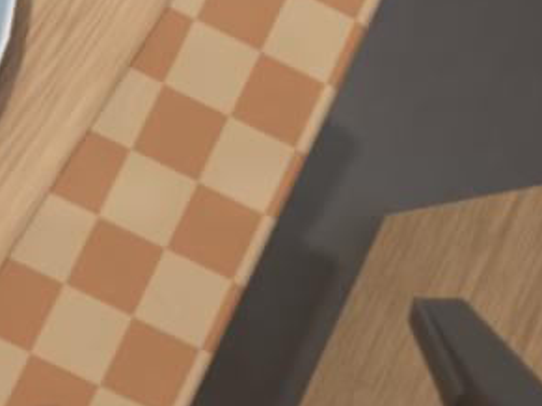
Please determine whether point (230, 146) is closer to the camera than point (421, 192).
yes
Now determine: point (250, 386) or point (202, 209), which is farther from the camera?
point (250, 386)
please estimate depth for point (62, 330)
approx. 22.4 cm
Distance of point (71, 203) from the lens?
approx. 22.8 cm
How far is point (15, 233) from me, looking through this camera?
approx. 22.2 cm
